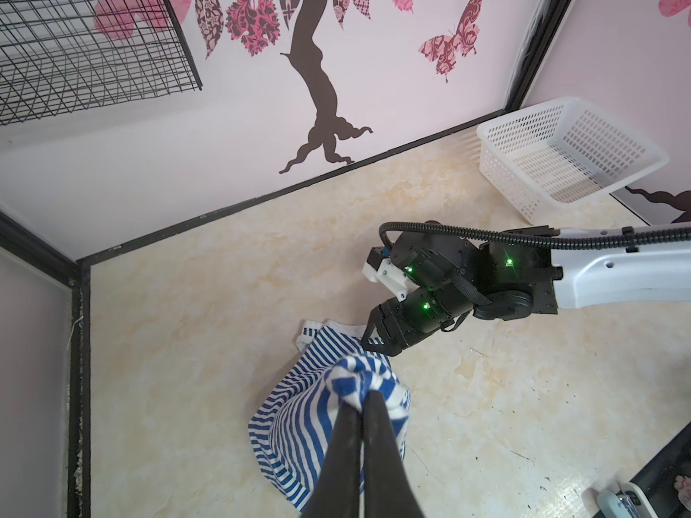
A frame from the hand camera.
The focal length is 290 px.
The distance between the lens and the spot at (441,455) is 0.42 m.
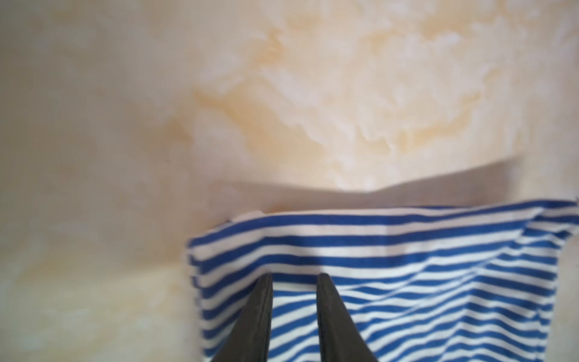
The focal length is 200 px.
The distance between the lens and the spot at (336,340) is 0.06 m.
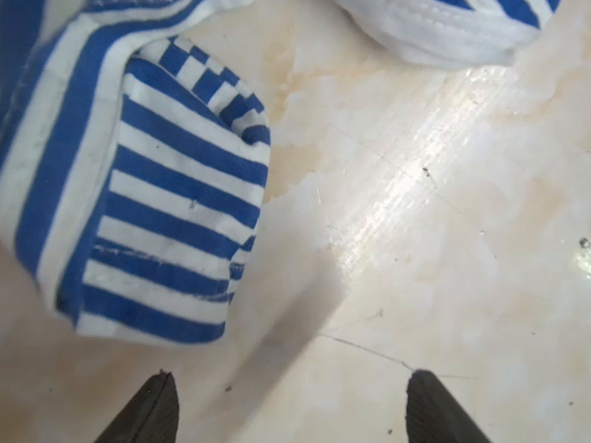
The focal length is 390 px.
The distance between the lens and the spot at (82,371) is 0.12 m.
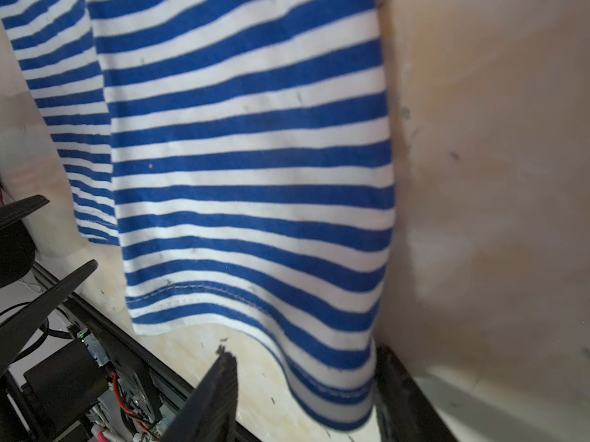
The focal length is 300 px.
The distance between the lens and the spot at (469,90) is 0.05 m.
